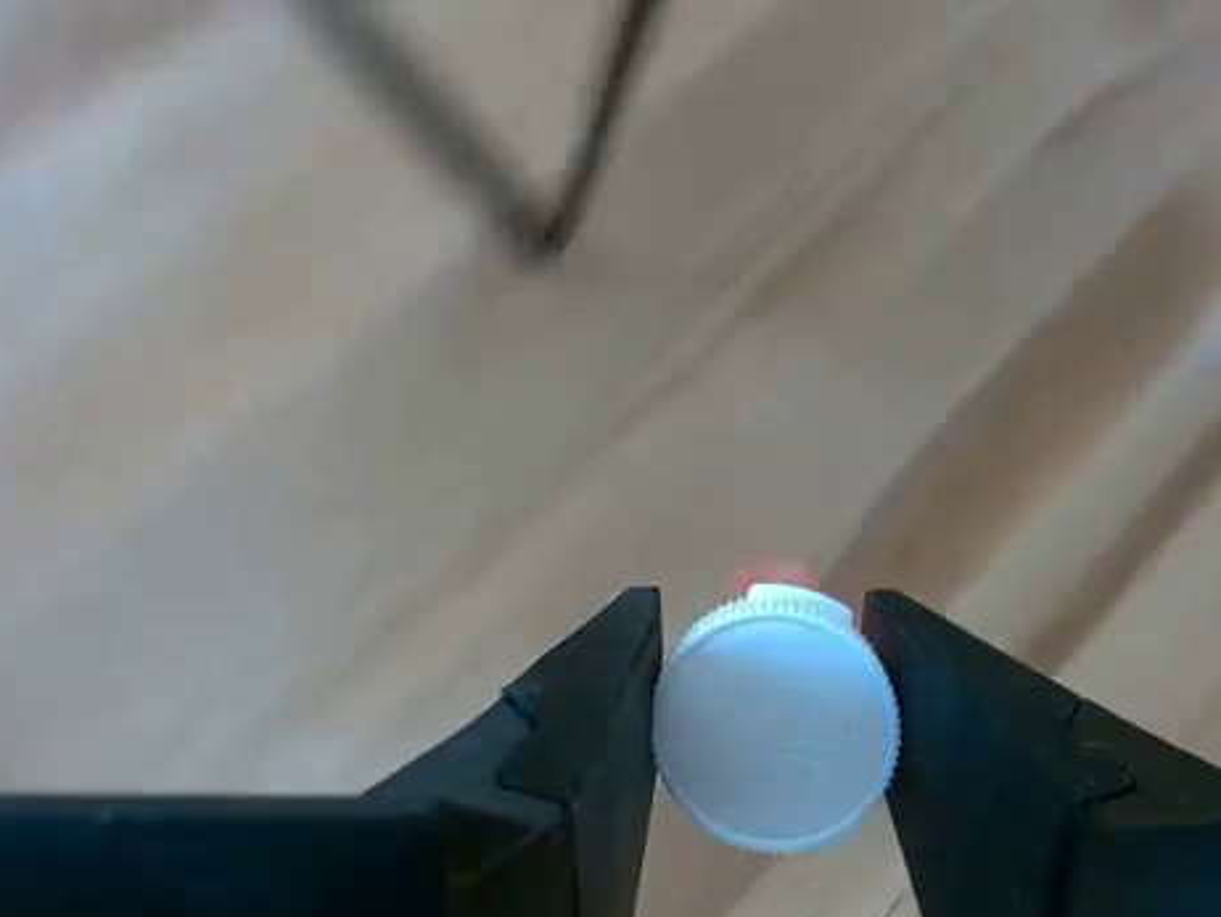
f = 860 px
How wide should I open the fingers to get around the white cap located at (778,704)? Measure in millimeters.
About 26 mm across.

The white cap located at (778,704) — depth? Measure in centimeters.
9.1 cm.

